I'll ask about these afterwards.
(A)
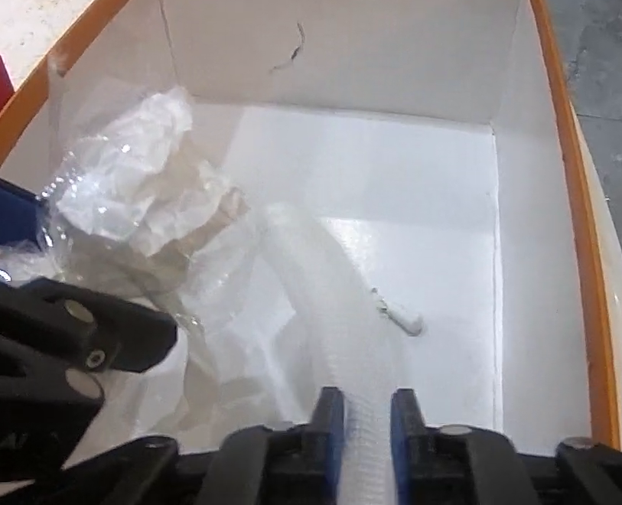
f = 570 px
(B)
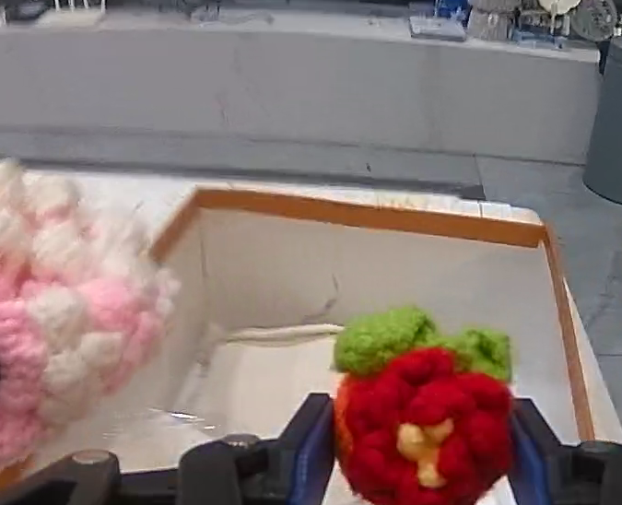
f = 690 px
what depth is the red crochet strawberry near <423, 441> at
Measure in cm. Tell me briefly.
Estimated at 11.5 centimetres.

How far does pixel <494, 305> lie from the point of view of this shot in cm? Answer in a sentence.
It's about 38.7 centimetres away.

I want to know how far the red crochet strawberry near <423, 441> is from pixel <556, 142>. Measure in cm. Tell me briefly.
179.0 centimetres

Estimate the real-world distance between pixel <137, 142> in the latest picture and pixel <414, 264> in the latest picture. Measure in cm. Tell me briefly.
Around 159.3 centimetres, point to point.

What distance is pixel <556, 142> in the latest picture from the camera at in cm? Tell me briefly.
Close to 175.7 centimetres.

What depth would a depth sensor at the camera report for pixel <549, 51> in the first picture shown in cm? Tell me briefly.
20.8 centimetres.

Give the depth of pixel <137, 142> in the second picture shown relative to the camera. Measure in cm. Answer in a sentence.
That's 185.4 centimetres.

